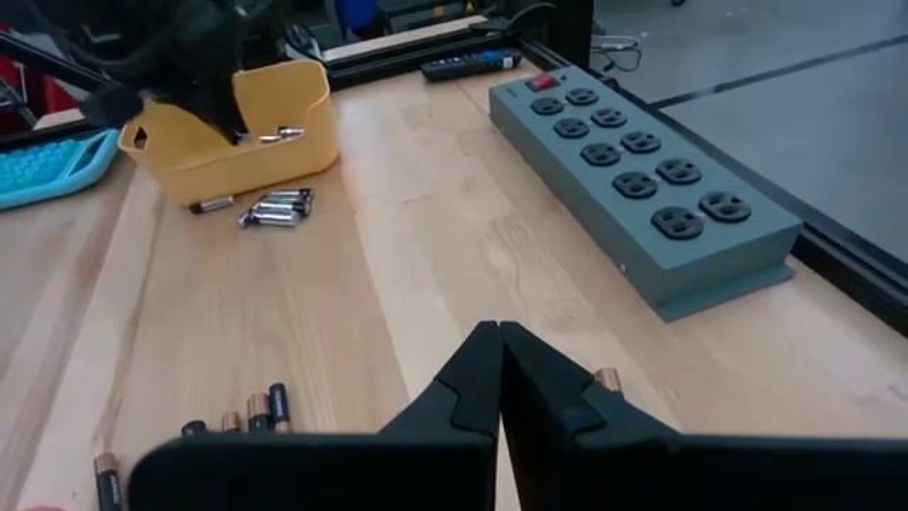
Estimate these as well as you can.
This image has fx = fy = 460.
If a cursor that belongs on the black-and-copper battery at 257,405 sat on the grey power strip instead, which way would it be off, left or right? right
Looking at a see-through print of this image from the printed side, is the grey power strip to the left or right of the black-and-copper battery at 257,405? right
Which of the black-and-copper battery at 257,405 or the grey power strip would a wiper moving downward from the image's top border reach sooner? the grey power strip
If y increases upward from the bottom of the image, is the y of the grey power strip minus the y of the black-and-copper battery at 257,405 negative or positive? positive
